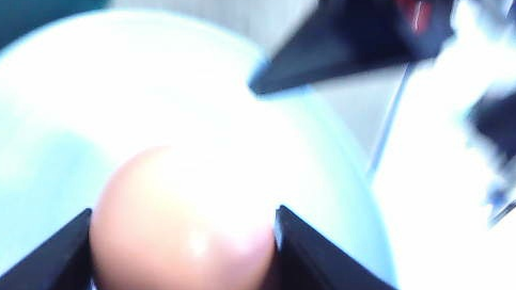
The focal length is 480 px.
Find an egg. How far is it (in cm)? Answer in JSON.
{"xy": [183, 236], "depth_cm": 9.5}
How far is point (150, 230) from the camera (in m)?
0.096
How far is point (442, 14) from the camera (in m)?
0.213
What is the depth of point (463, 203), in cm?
34.9
